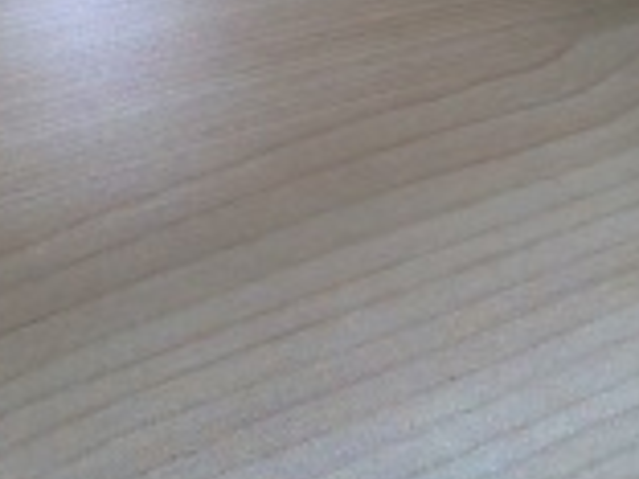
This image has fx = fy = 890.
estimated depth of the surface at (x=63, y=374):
0.132 meters
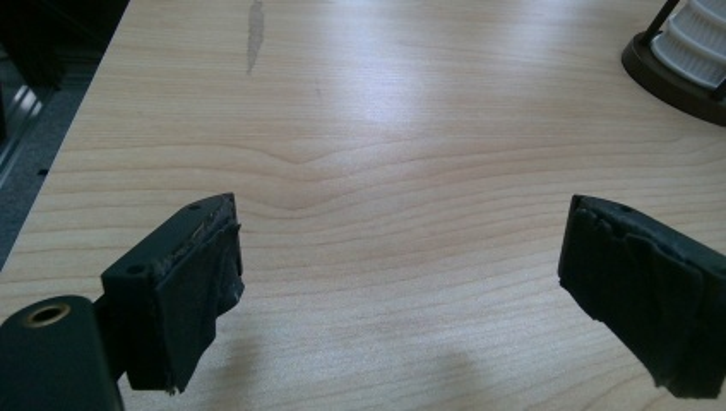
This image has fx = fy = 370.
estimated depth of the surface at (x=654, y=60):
0.250 meters
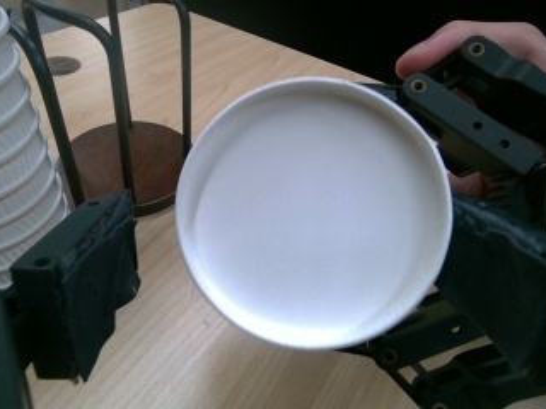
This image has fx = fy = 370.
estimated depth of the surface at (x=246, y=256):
0.086 meters
